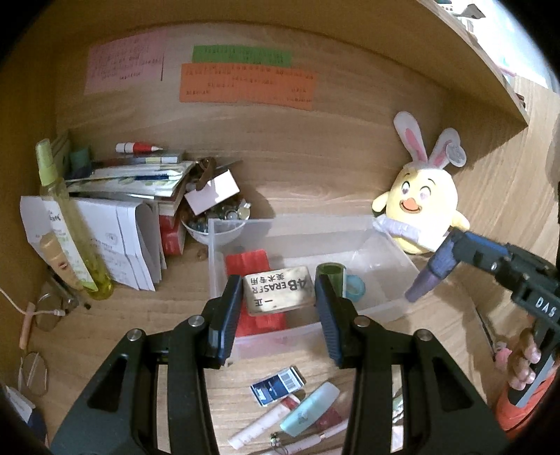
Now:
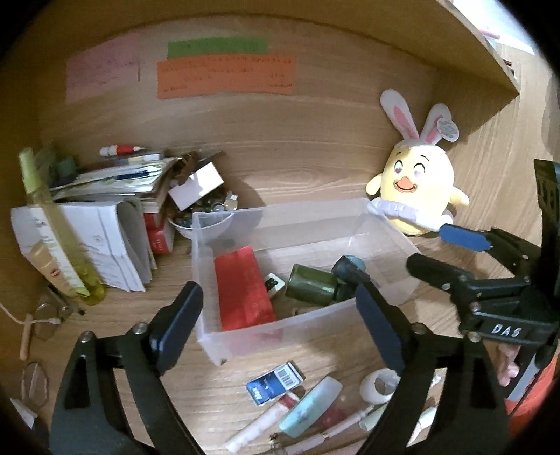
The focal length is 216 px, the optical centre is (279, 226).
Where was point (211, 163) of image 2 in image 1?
[228, 172]
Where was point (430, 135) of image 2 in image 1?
[438, 159]
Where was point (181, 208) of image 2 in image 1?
[196, 213]
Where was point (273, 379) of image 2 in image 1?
[277, 382]
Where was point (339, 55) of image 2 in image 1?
[359, 74]
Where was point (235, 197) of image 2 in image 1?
[248, 205]
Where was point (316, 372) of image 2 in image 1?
[317, 377]
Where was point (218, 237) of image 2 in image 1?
[229, 243]
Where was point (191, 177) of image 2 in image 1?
[208, 183]
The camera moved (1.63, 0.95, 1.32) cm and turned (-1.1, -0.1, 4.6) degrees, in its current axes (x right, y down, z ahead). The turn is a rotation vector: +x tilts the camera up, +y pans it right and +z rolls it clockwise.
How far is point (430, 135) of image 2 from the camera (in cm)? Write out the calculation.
Same point in image 1: (438, 159)
Lens distortion: too large to triangulate
Depth by eye ≈ 30.8 cm
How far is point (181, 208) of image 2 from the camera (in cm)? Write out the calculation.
Same point in image 1: (196, 213)
Lens distortion: too large to triangulate
Depth by eye ≈ 27.1 cm
